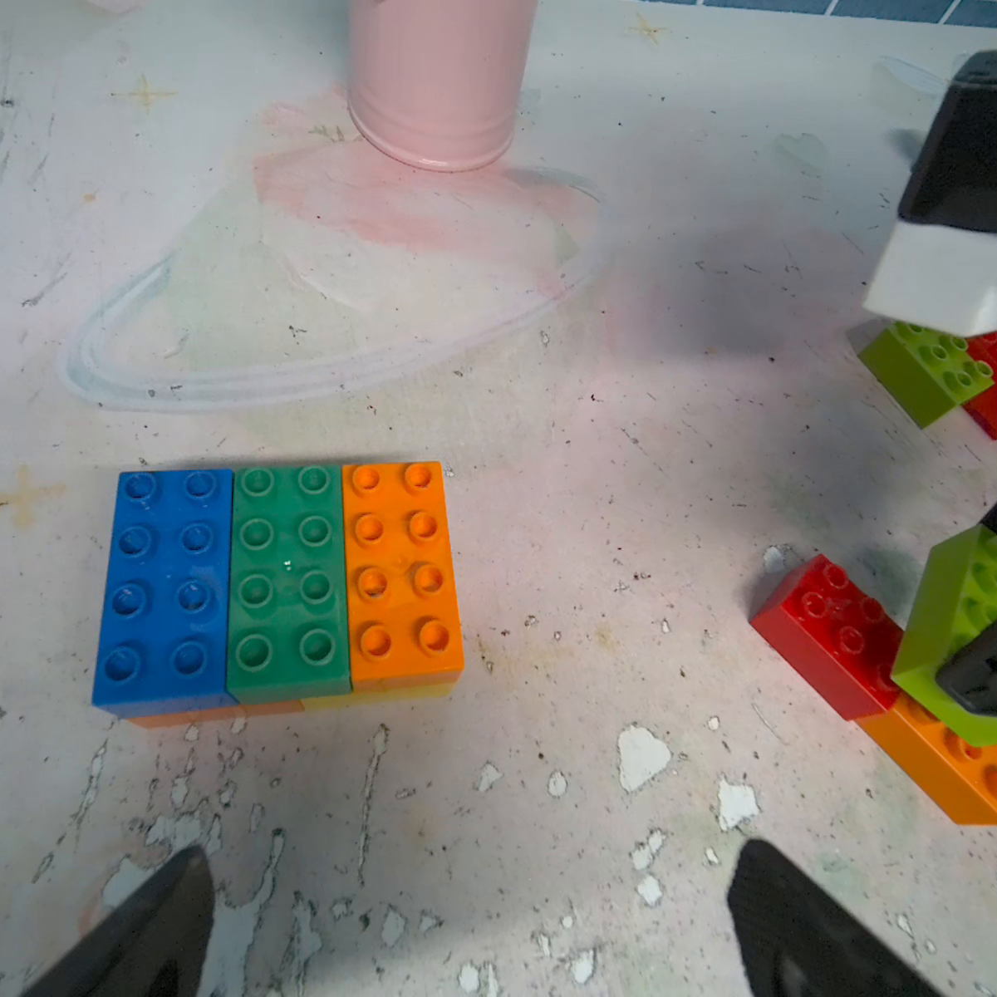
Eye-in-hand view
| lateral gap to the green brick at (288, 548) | 5.4 centimeters left |
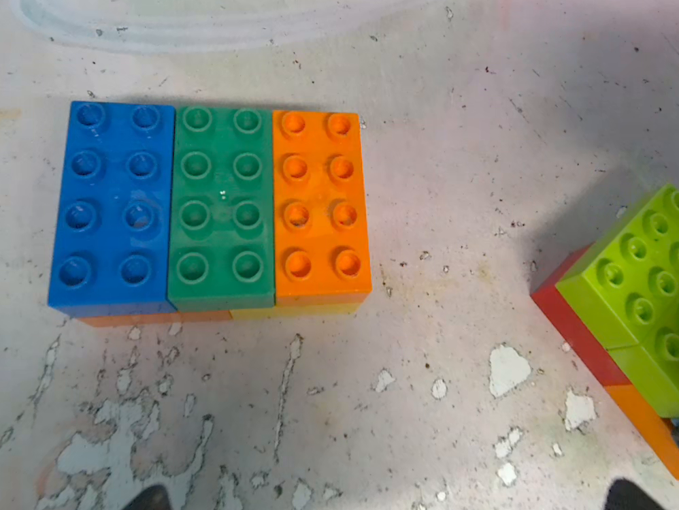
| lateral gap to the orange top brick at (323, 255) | 2.2 centimeters left |
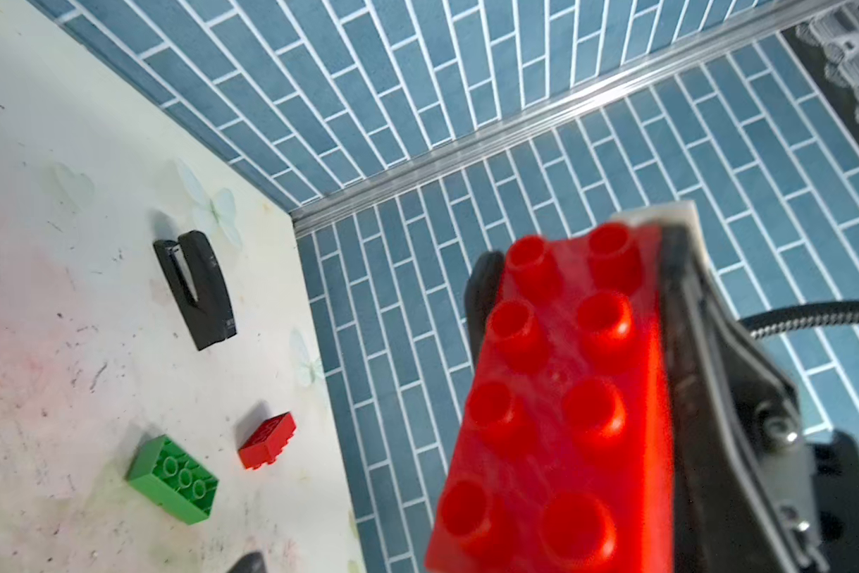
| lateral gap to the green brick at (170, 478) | 19.9 centimeters left |
